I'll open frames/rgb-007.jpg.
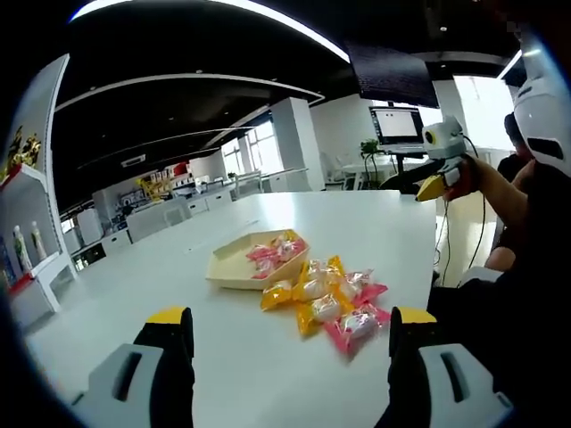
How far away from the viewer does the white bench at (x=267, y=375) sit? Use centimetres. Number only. 13.8
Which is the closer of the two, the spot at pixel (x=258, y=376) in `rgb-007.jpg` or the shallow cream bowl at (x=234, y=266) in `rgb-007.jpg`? spot at pixel (x=258, y=376) in `rgb-007.jpg`
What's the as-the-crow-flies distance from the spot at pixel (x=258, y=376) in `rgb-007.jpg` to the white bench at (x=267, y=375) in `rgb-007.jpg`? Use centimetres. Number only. 1.1
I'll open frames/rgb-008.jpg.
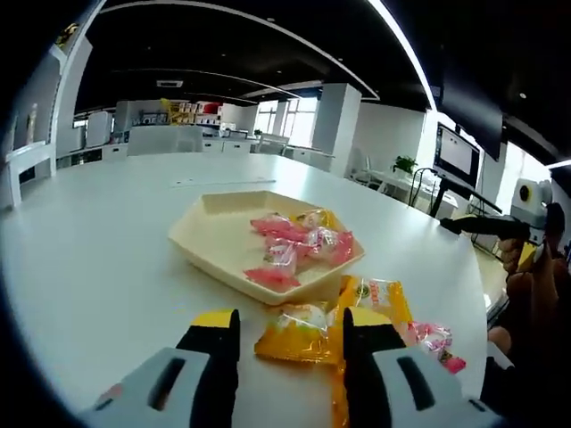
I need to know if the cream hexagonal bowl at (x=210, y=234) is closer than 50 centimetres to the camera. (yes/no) Yes
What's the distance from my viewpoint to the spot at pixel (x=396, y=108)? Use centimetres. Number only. 366.6
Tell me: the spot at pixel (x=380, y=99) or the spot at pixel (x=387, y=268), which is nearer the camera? spot at pixel (x=387, y=268)
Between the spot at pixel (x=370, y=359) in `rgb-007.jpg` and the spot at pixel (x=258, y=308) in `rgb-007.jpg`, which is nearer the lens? spot at pixel (x=370, y=359) in `rgb-007.jpg`
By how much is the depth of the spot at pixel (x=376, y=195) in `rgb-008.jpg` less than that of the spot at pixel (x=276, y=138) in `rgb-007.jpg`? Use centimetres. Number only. 425.4
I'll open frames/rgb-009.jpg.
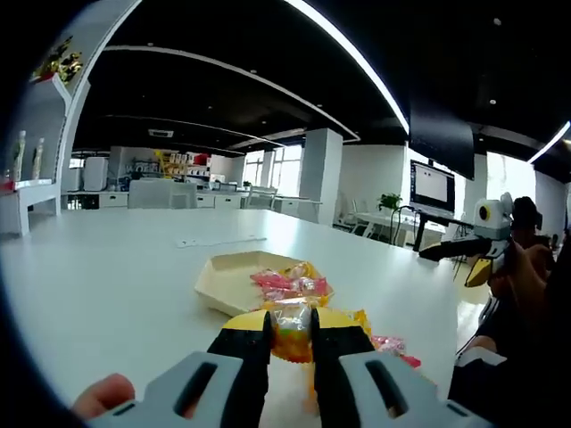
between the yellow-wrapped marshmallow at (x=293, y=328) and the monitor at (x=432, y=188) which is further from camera monitor
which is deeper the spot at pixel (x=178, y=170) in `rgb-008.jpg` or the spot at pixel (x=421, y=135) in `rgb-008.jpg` spot at pixel (x=421, y=135) in `rgb-008.jpg`
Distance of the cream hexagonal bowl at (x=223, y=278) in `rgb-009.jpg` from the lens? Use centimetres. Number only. 29.9
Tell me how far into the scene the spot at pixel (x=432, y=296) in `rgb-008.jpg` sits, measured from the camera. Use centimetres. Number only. 17.1
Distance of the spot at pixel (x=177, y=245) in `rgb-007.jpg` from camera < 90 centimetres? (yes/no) Yes
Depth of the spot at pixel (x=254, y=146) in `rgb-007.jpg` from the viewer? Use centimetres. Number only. 526.1
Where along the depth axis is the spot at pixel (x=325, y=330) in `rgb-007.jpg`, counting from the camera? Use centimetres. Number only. 17.7
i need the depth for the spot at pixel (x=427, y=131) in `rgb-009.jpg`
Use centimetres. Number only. 64.0
